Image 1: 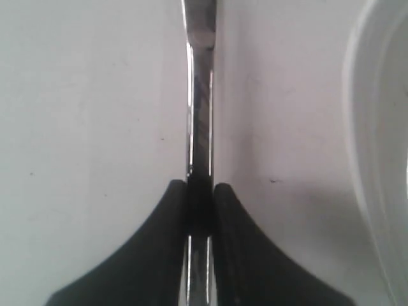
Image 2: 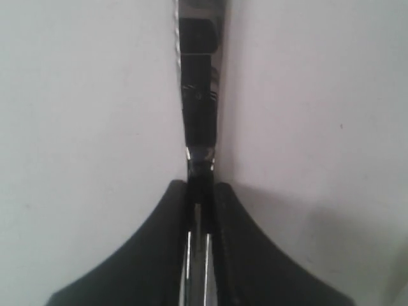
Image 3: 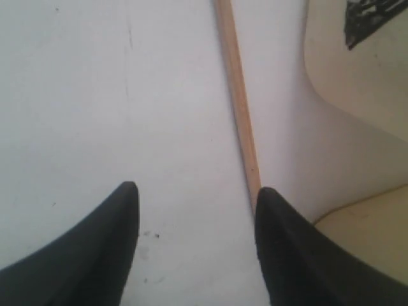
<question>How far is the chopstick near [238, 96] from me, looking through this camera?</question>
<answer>0.178 m</answer>
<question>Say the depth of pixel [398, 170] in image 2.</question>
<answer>0.127 m</answer>
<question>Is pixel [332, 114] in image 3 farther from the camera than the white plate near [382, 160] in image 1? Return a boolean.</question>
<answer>true</answer>
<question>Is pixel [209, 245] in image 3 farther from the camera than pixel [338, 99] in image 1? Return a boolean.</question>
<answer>true</answer>
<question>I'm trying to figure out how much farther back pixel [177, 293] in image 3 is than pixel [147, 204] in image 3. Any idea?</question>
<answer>0.034 m</answer>
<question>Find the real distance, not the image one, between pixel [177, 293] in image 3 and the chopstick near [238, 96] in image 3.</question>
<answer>0.137 m</answer>
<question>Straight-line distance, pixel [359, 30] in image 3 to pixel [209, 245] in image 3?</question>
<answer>0.153 m</answer>
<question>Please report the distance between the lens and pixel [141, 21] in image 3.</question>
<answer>0.144 m</answer>
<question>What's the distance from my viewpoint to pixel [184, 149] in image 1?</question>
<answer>0.142 m</answer>
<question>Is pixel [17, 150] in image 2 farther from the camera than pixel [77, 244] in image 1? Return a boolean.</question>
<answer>false</answer>
